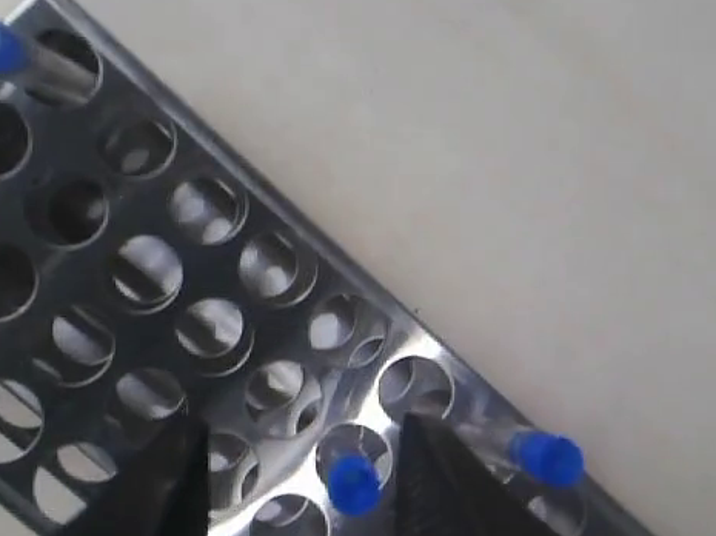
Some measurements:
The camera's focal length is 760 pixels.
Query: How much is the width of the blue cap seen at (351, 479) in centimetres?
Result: 1.3 cm
